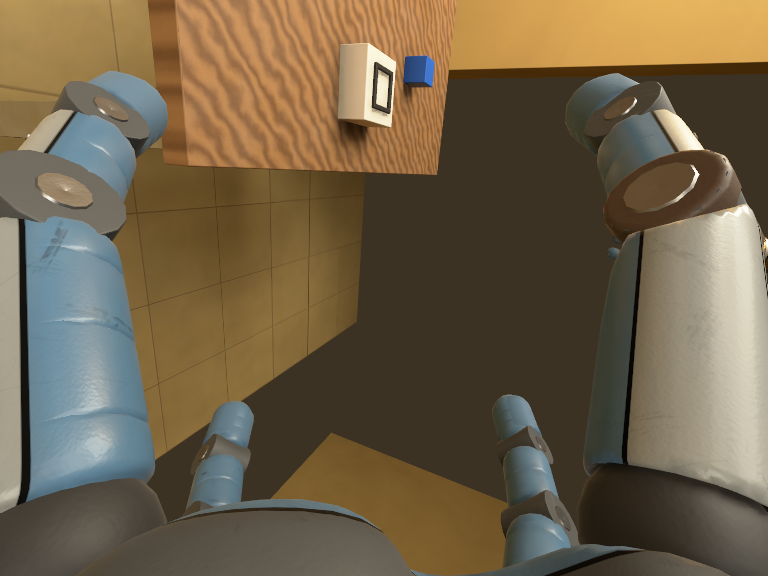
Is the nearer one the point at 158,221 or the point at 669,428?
the point at 669,428

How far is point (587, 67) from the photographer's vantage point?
1054 millimetres

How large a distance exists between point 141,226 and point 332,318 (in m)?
1.355

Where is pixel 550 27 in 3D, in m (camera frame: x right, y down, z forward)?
(0.469, -0.734, 1.060)

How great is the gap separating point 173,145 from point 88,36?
35.61 inches

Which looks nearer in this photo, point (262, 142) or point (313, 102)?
point (262, 142)

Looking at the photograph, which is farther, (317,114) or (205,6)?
(317,114)

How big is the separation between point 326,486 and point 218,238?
64.17 inches

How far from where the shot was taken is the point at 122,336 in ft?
0.206

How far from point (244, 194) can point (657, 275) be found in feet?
5.363

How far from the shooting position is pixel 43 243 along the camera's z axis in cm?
6.2

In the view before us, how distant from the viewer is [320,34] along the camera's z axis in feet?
1.815

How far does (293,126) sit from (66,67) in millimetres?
823

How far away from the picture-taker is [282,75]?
50.0 centimetres

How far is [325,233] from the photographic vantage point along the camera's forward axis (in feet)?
6.996

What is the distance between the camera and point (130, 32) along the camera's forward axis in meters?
1.041

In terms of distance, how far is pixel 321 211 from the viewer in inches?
80.84

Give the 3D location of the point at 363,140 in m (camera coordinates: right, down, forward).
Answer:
(-0.040, -0.285, 0.727)

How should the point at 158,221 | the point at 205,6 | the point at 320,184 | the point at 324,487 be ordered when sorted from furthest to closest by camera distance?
the point at 324,487
the point at 320,184
the point at 158,221
the point at 205,6

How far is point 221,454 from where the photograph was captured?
0.176 m

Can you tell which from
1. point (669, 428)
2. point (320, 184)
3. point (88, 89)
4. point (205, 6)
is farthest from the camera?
point (320, 184)

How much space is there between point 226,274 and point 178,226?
0.955 ft

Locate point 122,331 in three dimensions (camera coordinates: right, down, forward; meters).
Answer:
(-0.045, 0.007, 0.065)
